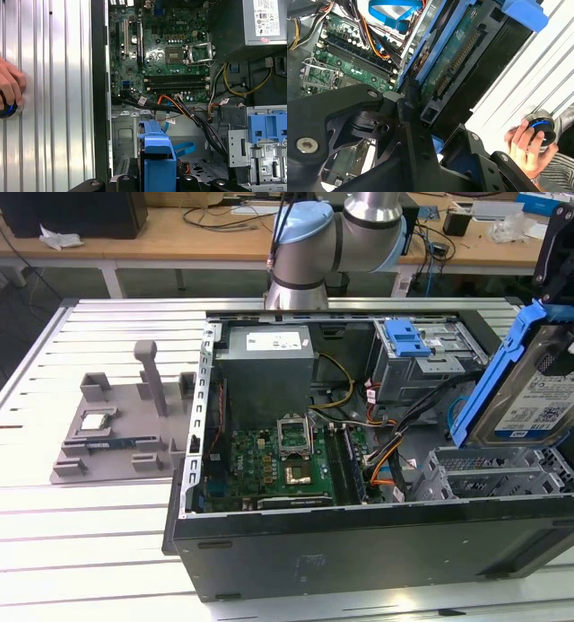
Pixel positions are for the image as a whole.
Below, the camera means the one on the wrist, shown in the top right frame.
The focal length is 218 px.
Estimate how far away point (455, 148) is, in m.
0.131
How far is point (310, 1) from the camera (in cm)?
30.9
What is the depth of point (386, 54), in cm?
38.6
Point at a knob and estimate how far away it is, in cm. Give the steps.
Position in the image: (542, 129)
Edges: (536, 111), (547, 145)
Size in pixels = √((547 − 536)² + (145 − 111)²) = 36 px
Real size ≈ 7.9 cm
Distance from the camera = focal length × real size / size in pixels = 218 × 7.9 / 36 = 47.8 cm
